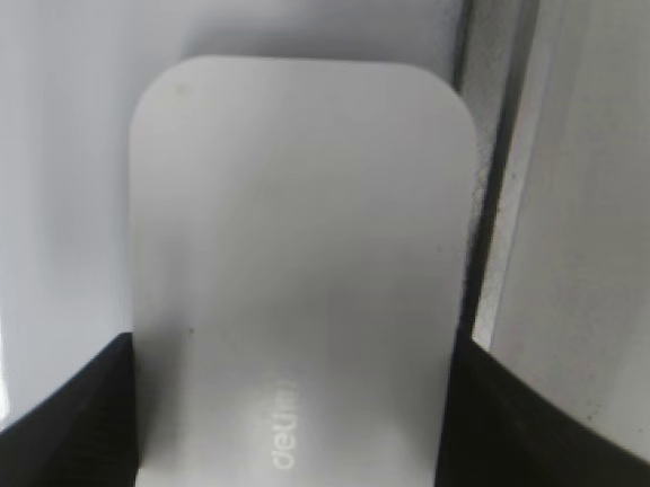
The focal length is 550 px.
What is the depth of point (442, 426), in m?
0.107
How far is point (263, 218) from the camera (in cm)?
9.9
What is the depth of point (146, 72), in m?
0.129
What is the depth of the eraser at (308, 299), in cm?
10.3
